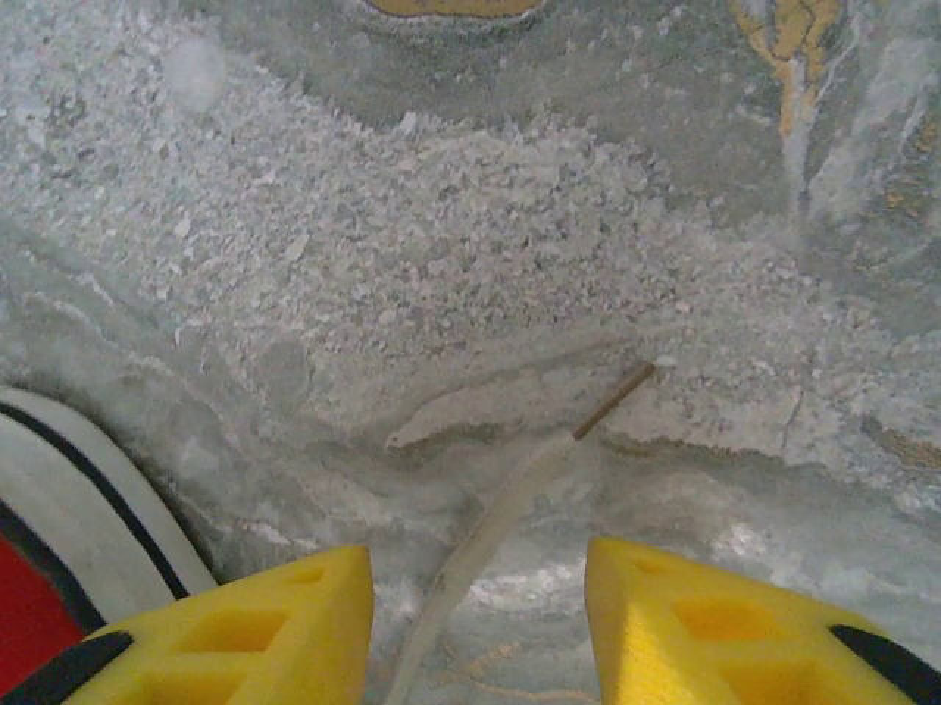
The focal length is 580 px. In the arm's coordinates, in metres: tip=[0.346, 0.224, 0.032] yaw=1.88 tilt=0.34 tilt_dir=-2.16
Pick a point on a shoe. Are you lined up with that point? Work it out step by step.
Shoe: at (96, 551)
Going straight down, the gripper lands at: (495, 526)
Error right in the image ≈ -0.066 m
Error up in the image ≈ 0.001 m
Image right, in the arm's axes = (cos(yaw), sin(yaw)) = (cos(1.88), sin(1.88)) = (-0.304, 0.953)
Image up, in the arm's axes = (-sin(yaw), cos(yaw)) = (-0.953, -0.304)
Move = error right · image right + error up · image up = -0.066 · (-0.304, 0.953) + 0.001 · (-0.953, -0.304) = (0.019, -0.063) m
Target = tip + move = (0.346, 0.224) + (0.019, -0.063) = (0.365, 0.161) m
Length of the move = √(0.019² + (-0.063)²) = 0.066 m
Lined up (within 0.02 m)? 0.066 ≥ 0.02, so no
